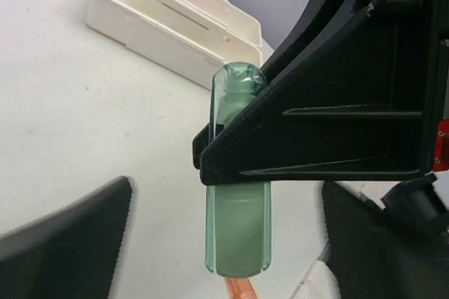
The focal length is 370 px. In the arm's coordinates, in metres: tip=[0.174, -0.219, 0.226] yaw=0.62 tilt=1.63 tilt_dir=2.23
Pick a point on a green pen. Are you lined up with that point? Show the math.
Green pen: at (237, 238)
Where the gripper would land if lowered straight down: (221, 202)
Offset right in the image ~ 0.009 m
Offset up in the image ~ -0.013 m
Image right, in the arm's axes = (cos(yaw), sin(yaw)) = (cos(0.62), sin(0.62)) = (0.814, 0.581)
Image up, in the arm's axes = (-sin(yaw), cos(yaw)) = (-0.581, 0.814)
Move = offset right * image right + offset up * image up = 0.009 * (0.814, 0.581) + (-0.013) * (-0.581, 0.814) = (0.015, -0.005) m
New position = tip + move = (0.174, -0.219) + (0.015, -0.005) = (0.189, -0.224) m
Distance to move = sqrt(0.015**2 + (-0.005)**2) = 0.016 m
Lined up (within 0.02 m)? 0.016 < 0.02, so yes
